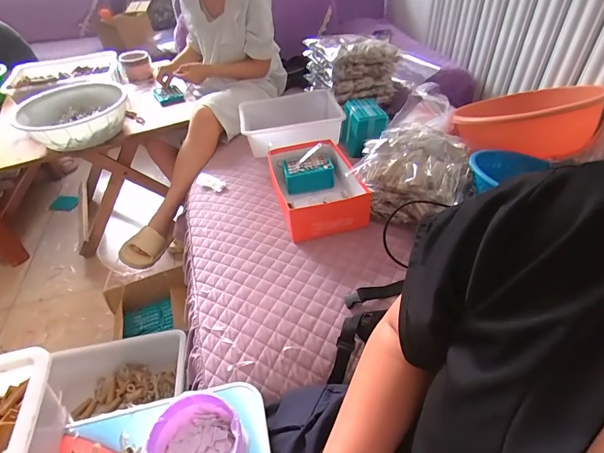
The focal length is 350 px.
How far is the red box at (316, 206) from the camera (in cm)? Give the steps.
Edges: (309, 141), (331, 235)
Physical span ≈ 25.3 cm
Span in the image = √((331 - 309)² + (235 - 141)²) = 97 px
Distance = focal length × physical span / span in the image = 350 × 25.3 / 97 = 91.3 cm
